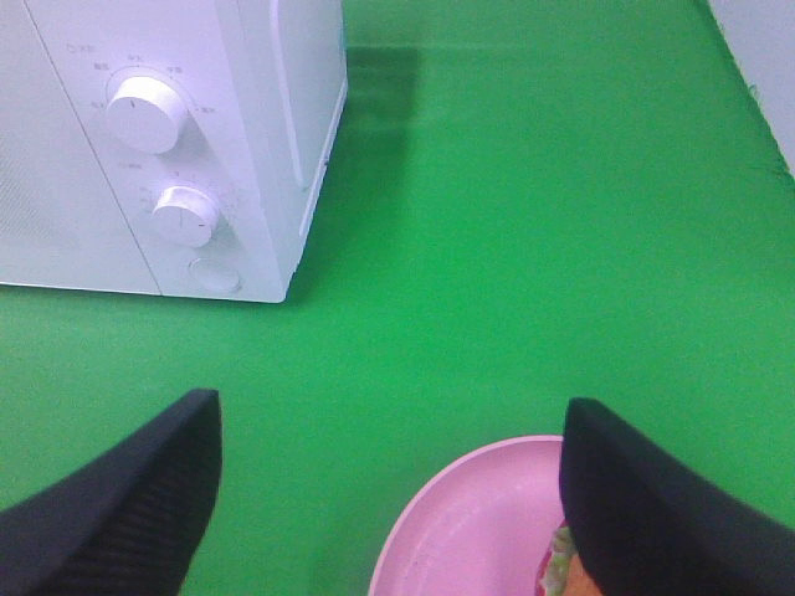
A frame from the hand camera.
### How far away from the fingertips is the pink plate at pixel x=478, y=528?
approx. 0.263 m

